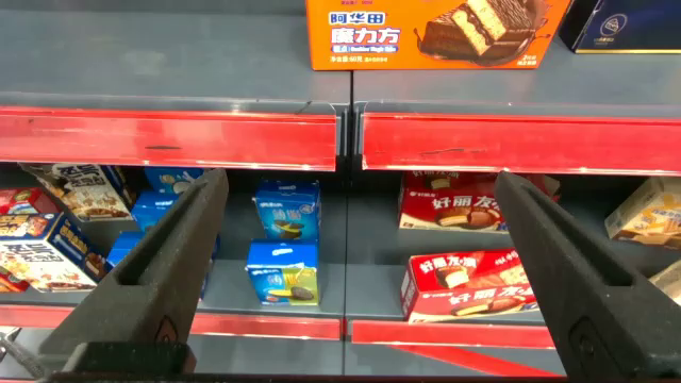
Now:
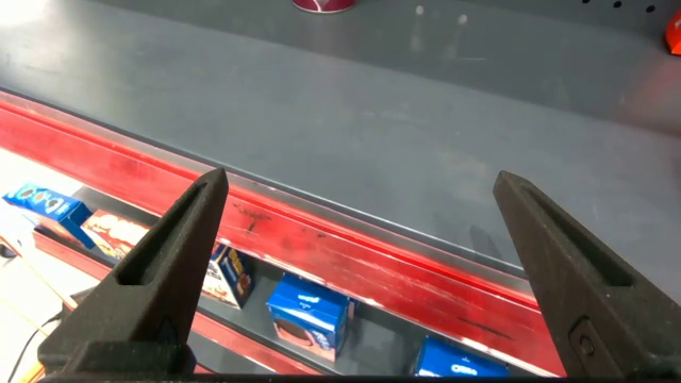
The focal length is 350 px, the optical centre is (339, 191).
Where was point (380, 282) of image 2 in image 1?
[89, 142]
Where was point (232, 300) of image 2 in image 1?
[89, 282]
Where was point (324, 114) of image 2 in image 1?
[39, 48]
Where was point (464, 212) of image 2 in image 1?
[137, 80]
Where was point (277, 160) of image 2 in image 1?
out of view
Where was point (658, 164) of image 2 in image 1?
[281, 31]
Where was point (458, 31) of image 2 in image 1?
out of view
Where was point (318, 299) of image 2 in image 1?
hidden
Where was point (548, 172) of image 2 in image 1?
[206, 49]
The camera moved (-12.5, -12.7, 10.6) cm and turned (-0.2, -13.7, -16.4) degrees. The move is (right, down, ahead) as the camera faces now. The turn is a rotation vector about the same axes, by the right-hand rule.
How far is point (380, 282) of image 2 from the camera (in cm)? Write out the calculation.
Same point in image 1: (89, 142)
Lens distortion: small
Without the rotation = (89, 142) rotated by (0.2, 13.7, 16.4) degrees = (218, 97)
Shift in y = 97 − 282 = -185 px
Pixels from centre = 97 − 191 = -94 px
Depth = (focal length × move down − pixels from centre × move ahead) / shift = (350 × (-12.7) − (-94) × 10.6) / (-185) = (-4445 − (-996.4)) / (-185) = -3448.6 / (-185) = 18.6 cm
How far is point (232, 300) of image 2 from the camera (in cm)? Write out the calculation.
Same point in image 1: (89, 282)
Lens distortion: small
Without the rotation = (89, 282) rotated by (0.2, 13.7, 16.4) degrees = (185, 215)
Shift in y = 215 − 300 = -85 px
Pixels from centre = 215 − 191 = 24 px
Depth = (focal length × move down − pixels from centre × move ahead) / shift = (350 × (-12.7) − 24 × 10.6) / (-85) = (-4445 − 254.4) / (-85) = -4699.4 / (-85) = 55.3 cm
